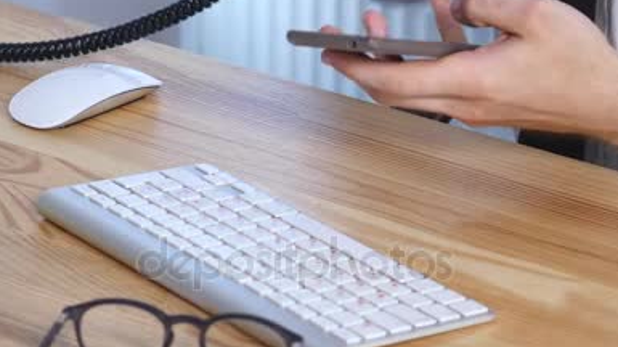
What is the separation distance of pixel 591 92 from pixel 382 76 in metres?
0.16

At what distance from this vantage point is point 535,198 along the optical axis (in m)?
0.97

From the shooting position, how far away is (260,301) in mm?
775

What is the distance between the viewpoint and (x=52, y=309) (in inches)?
31.4

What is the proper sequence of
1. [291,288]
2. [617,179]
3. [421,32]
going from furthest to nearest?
1. [421,32]
2. [617,179]
3. [291,288]

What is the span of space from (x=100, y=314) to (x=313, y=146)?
302mm

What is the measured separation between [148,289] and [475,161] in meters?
0.31

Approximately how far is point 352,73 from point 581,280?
25 cm

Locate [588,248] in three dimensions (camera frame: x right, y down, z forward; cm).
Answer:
(19, 5, 90)

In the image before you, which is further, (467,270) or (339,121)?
(339,121)

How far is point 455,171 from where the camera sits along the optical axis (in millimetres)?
1011

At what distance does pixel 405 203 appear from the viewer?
954mm

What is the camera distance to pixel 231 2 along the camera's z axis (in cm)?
245

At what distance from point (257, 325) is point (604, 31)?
0.70 m

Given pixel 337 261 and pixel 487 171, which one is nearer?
pixel 337 261

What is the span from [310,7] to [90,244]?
151cm

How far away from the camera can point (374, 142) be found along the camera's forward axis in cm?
105

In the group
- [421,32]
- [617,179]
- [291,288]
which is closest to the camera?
[291,288]

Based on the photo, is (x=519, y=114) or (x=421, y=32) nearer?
(x=519, y=114)

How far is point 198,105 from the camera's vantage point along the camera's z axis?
3.64 feet

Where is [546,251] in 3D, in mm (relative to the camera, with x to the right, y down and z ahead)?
(157, 51, 896)

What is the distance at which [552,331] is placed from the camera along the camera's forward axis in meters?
0.80

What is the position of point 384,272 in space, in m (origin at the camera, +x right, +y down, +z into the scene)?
(0.05, 0.06, 0.81)
